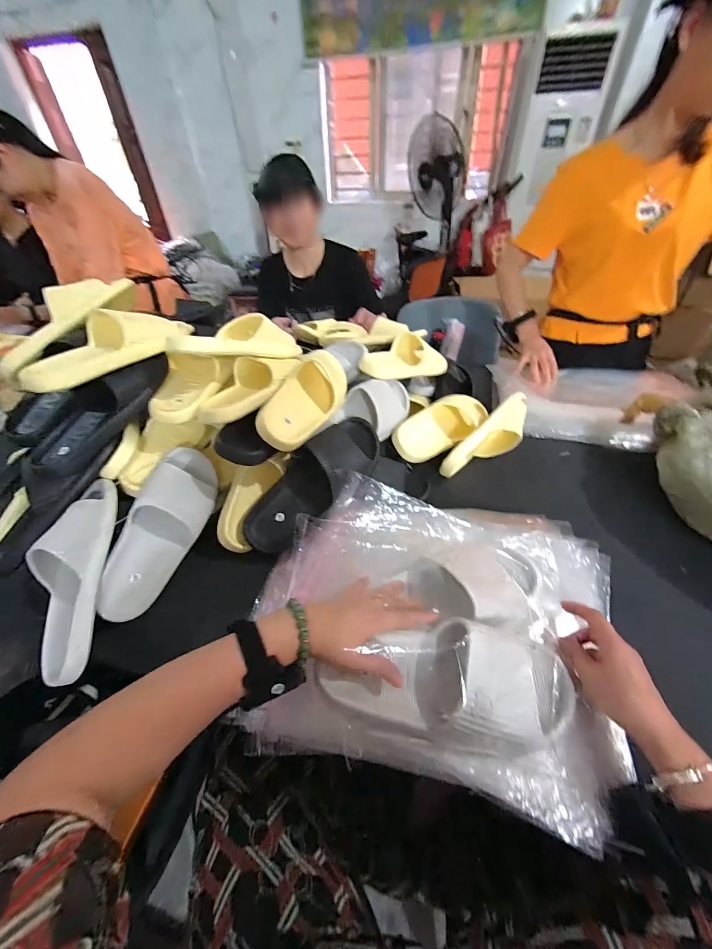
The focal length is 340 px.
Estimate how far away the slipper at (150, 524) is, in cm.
53.1
